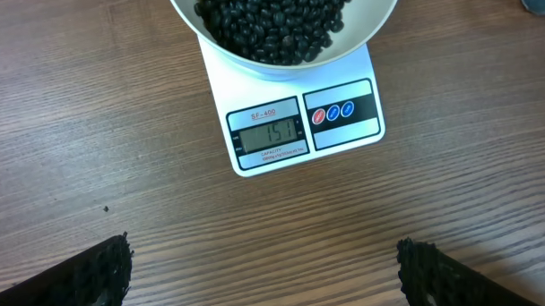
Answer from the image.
| distance camera to the point at <98, 66> (cm) | 27.6 |
| direct distance the point at <98, 66>–the point at <158, 186> (cm) | 12.8 |
| greater camera distance (the point at <423, 265>, the point at <62, 131>) | point at <62, 131> |
| depth to the point at <506, 93> (cm) | 31.1 |
| the point at <371, 131> depth estimate (cm) | 28.1 |
| camera range to the point at <341, 15> (cm) | 25.0 |
